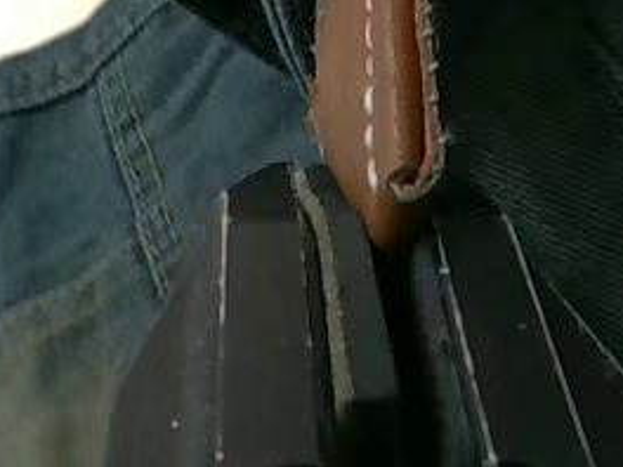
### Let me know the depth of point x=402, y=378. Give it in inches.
approximately 2.8 in

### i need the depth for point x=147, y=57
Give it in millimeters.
approximately 216 mm

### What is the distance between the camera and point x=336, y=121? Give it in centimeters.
approximately 8.2 cm

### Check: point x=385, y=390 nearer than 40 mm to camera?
no

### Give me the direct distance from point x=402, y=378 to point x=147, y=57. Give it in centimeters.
approximately 16.1 cm

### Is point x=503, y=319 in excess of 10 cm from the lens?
no

